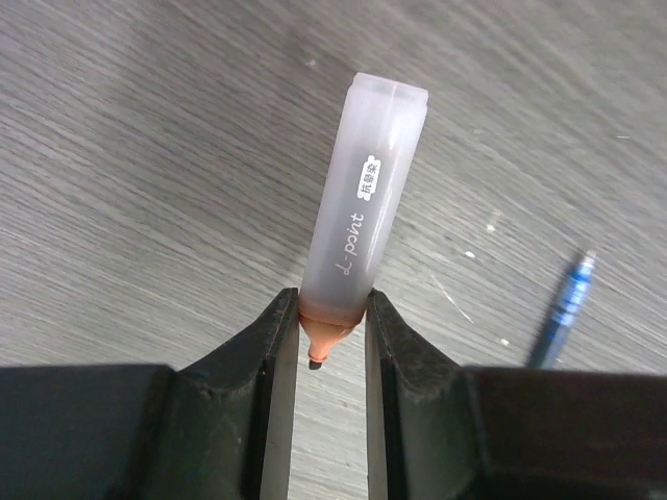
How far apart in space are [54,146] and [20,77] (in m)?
0.024

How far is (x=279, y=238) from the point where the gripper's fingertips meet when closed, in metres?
0.037

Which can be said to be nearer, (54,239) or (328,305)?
(328,305)

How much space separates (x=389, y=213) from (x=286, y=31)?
0.076 m

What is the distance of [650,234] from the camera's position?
0.626 feet

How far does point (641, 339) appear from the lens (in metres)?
0.216

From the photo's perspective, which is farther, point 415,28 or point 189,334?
point 189,334

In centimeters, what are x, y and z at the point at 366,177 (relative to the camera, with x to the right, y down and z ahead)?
(0.9, -2.1, 11.8)

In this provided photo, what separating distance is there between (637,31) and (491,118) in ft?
0.204

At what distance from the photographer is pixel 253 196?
0.163 m

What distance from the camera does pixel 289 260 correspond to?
17.5cm

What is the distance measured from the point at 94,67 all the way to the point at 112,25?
0.015m

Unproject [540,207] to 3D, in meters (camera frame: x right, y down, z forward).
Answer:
(0.091, -0.019, 0.179)

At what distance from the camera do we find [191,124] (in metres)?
0.150

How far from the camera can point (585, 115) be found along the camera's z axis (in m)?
0.165

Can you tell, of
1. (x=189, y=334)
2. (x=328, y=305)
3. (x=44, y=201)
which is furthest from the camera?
(x=189, y=334)

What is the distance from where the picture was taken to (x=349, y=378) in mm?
204

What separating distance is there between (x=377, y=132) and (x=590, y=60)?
106 mm

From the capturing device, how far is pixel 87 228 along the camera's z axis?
0.160 m

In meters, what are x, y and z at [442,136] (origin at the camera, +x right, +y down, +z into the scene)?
(0.043, -0.046, 0.162)

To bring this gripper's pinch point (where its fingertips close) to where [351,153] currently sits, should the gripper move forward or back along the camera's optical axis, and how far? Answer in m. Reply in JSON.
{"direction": "back", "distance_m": 0.033}

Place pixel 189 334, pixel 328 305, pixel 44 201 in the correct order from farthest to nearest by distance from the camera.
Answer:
pixel 189 334, pixel 44 201, pixel 328 305

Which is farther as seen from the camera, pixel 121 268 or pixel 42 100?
pixel 121 268

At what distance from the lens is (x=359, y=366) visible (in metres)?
0.201

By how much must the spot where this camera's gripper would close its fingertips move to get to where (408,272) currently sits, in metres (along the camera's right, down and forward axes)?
(0.036, -0.008, 0.034)

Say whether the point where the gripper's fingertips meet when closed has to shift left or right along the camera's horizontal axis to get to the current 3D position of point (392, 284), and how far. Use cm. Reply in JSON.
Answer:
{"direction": "right", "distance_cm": 2.9}

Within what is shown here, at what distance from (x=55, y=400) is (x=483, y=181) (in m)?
0.168
